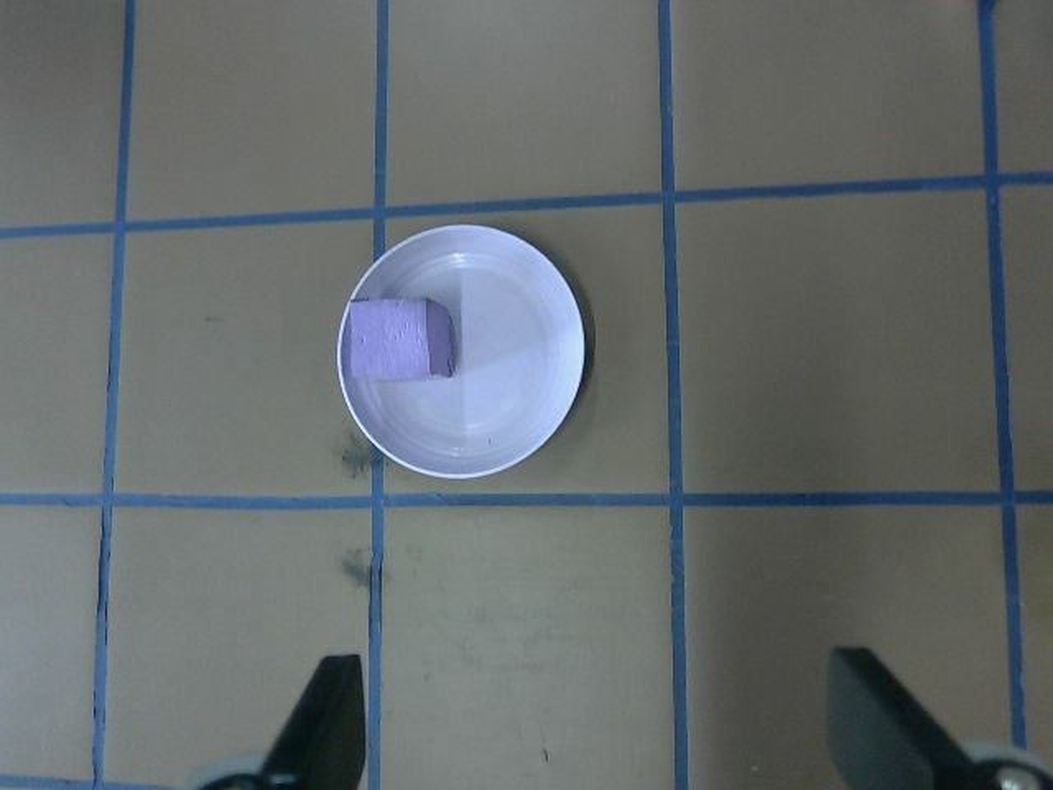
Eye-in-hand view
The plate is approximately 20 centimeters in width.
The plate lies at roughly 61 centimeters from the camera.
